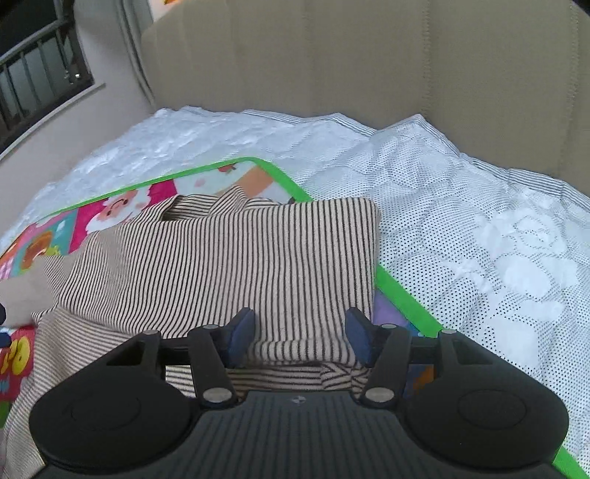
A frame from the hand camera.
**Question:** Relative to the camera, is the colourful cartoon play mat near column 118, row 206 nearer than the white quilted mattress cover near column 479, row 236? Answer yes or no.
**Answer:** No.

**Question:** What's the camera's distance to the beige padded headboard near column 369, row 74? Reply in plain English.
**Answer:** Approximately 0.31 m.

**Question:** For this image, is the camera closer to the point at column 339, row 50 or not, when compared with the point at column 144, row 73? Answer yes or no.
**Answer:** Yes.

